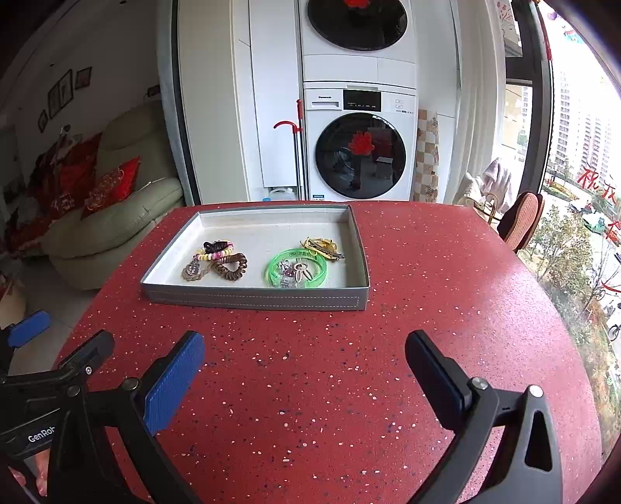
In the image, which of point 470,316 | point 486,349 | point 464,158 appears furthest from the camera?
point 464,158

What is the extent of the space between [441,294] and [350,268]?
12.9cm

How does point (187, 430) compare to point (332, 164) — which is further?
point (332, 164)

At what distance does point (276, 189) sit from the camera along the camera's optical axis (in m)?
1.383

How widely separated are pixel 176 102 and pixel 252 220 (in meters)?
0.891

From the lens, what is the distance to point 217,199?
3.565 feet

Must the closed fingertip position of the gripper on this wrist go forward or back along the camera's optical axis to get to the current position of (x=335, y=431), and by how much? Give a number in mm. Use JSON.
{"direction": "forward", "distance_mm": 31}

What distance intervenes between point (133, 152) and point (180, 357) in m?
1.670

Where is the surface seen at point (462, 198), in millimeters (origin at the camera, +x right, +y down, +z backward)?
(593, -248, -727)

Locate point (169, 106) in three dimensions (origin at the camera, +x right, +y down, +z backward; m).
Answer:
(-0.623, -0.736, -0.794)

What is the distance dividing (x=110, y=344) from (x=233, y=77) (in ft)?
3.380

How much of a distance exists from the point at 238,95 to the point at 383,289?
0.972 meters

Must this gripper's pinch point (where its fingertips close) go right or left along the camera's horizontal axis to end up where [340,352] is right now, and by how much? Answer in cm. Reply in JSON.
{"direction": "right", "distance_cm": 3.5}

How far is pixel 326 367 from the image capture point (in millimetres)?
211

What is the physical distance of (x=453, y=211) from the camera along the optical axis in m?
0.464

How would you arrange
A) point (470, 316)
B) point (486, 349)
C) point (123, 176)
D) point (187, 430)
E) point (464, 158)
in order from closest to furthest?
1. point (187, 430)
2. point (486, 349)
3. point (470, 316)
4. point (464, 158)
5. point (123, 176)

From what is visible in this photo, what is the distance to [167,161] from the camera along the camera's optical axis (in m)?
1.144

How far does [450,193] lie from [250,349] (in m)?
1.326

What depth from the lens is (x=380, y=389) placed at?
0.188 metres

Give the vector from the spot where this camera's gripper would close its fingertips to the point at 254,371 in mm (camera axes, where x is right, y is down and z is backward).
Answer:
(-49, 66, -80)

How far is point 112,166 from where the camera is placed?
1126 mm

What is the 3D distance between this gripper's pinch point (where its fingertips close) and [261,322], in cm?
14.1

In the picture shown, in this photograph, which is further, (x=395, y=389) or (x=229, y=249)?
(x=229, y=249)

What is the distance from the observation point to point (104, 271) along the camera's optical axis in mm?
890

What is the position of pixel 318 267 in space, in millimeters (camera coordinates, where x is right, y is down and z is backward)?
(19, 3, -323)

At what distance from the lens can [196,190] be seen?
3.518 feet

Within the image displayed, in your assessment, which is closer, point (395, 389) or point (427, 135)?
point (395, 389)
